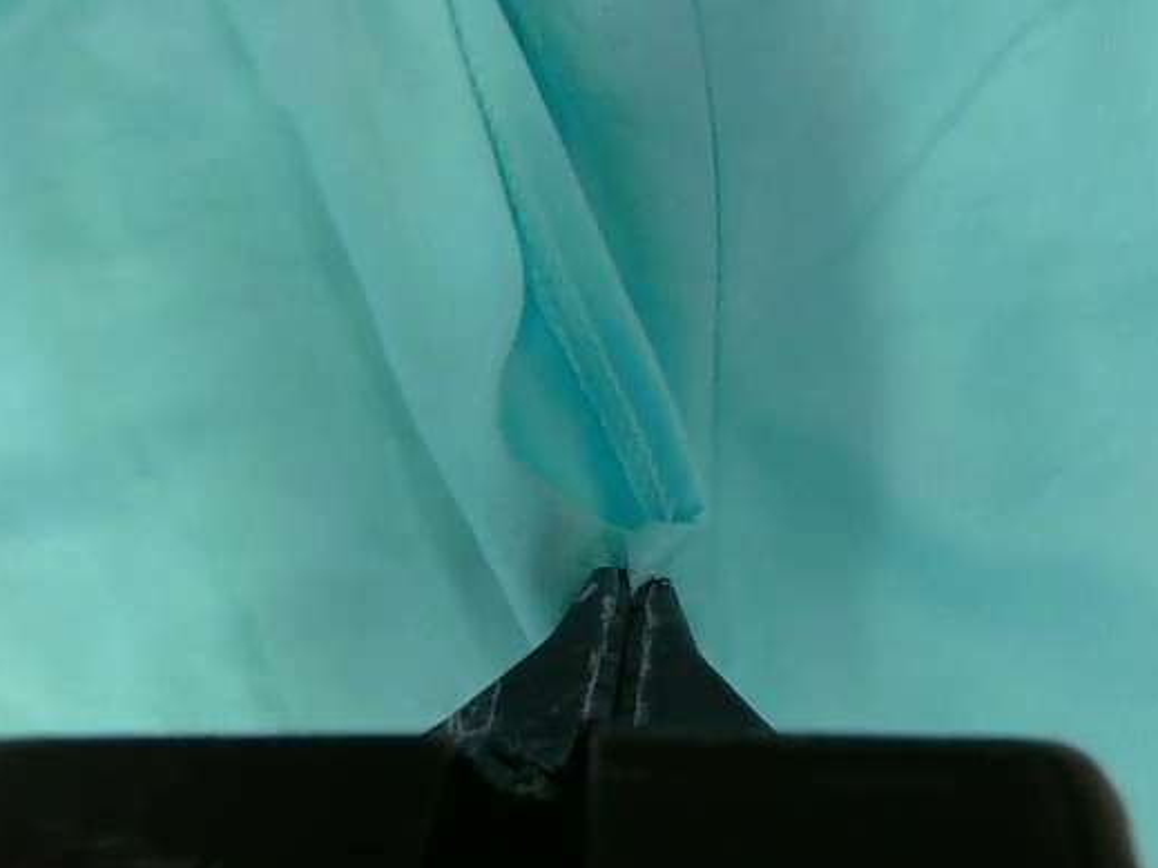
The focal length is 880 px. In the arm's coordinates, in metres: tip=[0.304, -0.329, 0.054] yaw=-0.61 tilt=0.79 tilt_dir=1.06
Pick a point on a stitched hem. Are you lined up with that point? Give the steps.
Stitched hem: at (603, 389)
Going straight down, the gripper lands at: (652, 576)
Gap right in the image ≈ -0.010 m
Gap up in the image ≈ 0.037 m
Image right, in the arm's axes = (cos(yaw), sin(yaw)) = (cos(-0.61), sin(-0.61)) = (0.820, -0.573)
Image up, in the arm's axes = (-sin(yaw), cos(yaw)) = (0.573, 0.820)
Move = gap right × image right + gap up × image up = -0.010 × (0.820, -0.573) + 0.037 × (0.573, 0.820) = (0.013, 0.036) m
Goal = tip + move = (0.304, -0.329) + (0.013, 0.036) = (0.317, -0.293) m
Length of the move = √(0.013² + 0.036²) = 0.038 m
Lined up (within 0.02 m)? 0.038 ≥ 0.02, so no
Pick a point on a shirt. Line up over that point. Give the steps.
Shirt: at (962, 409)
Going straight down, the gripper lands at: (652, 576)
Gap right in the image ≈ 0.061 m
Gap up in the image ≈ 0.034 m
Image right, in the arm's axes = (cos(yaw), sin(yaw)) = (cos(-0.61), sin(-0.61)) = (0.820, -0.573)
Image up, in the arm's axes = (-sin(yaw), cos(yaw)) = (0.573, 0.820)
Move = gap right × image right + gap up × image up = 0.061 × (0.820, -0.573) + 0.034 × (0.573, 0.820) = (0.070, -0.007) m
Goal = tip + move = (0.304, -0.329) + (0.070, -0.007) = (0.374, -0.336) m
Length of the move = √(0.070² + (-0.007)²) = 0.070 m
Lined up already (within 0.02 m)? 0.070 ≥ 0.02, so no
